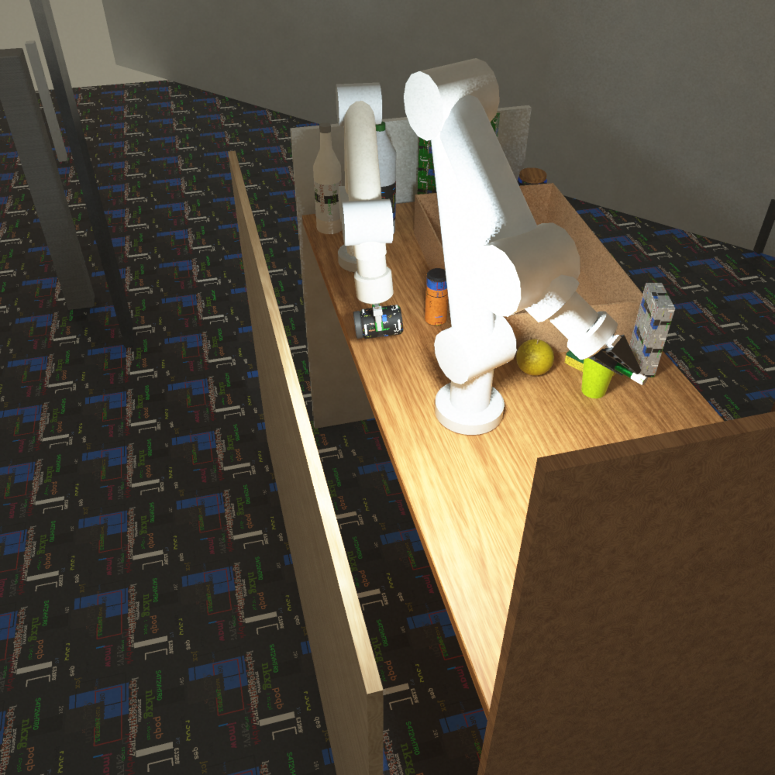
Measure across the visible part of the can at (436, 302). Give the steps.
Physical span ~ 14.0 cm
Endpoints: (435, 325), (438, 268)
Apparent span = sqrt((438 - 435)**2 + (325 - 268)**2) = 57 px
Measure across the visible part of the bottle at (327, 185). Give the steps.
Physical span ~ 30.4 cm
Endpoints: (324, 122), (330, 233)
Apparent span = sqrt((330 - 324)**2 + (233 - 122)**2) = 111 px
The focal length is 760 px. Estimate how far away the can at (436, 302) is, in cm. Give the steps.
Distance = focal length * physical span / apparent span = 760 * 14.0 / 57 = 186.7 cm
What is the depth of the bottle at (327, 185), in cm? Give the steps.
Distance = focal length * physical span / apparent span = 760 * 30.4 / 111 = 208.1 cm
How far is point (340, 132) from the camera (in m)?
2.147
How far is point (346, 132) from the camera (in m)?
1.674
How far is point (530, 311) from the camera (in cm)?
113.1
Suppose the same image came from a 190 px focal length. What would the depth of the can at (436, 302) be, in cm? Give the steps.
Distance = focal length * physical span / apparent span = 190 * 14.0 / 57 = 46.7 cm
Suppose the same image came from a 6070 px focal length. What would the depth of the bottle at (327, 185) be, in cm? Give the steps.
Distance = focal length * physical span / apparent span = 6070 * 30.4 / 111 = 1662.4 cm
